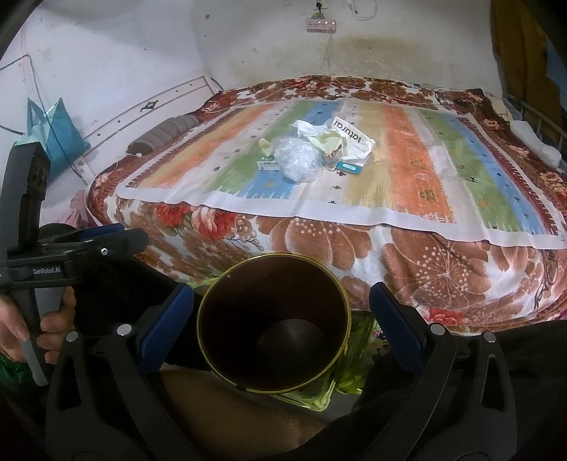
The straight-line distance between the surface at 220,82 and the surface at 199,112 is 46.6 cm.
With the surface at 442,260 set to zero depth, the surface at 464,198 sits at 6.0 cm.
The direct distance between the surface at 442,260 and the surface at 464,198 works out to 17.8 cm.
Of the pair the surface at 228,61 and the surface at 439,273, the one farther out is the surface at 228,61.
